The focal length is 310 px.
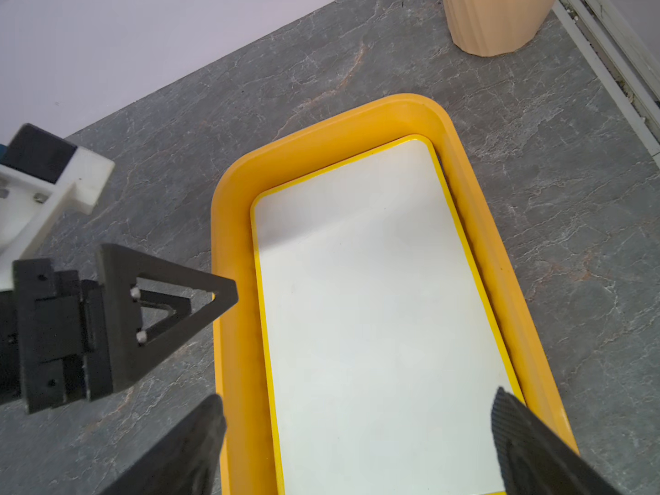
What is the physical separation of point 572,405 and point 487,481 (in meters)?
0.092

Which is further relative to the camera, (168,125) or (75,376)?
(168,125)

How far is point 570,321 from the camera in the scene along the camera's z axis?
249mm

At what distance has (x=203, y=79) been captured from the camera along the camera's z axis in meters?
0.515

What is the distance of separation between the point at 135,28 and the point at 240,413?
51.3cm

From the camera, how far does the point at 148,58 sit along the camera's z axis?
50.2 centimetres

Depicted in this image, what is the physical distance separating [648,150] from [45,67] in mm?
789

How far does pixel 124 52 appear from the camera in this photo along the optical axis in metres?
0.492

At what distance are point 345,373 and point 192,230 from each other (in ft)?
0.919

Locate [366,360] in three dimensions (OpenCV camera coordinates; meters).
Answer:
(0.033, 0.091, 0.268)

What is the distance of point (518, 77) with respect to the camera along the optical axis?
0.325 metres

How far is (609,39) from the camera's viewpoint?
31.4cm

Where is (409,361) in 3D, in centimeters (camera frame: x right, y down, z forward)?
(6.9, 8.9, 25.6)

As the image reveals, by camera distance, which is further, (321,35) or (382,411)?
(321,35)

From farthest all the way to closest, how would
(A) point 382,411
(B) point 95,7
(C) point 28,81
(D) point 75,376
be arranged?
(C) point 28,81 → (B) point 95,7 → (A) point 382,411 → (D) point 75,376

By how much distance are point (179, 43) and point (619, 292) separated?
62.6cm

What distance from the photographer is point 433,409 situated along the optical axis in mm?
240

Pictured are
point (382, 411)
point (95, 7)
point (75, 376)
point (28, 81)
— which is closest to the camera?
point (75, 376)

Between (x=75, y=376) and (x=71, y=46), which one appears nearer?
(x=75, y=376)

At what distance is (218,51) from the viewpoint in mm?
502

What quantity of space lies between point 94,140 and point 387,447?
0.645 meters

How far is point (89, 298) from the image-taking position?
150 mm

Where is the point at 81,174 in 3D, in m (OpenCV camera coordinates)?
(-0.132, -0.037, 0.177)
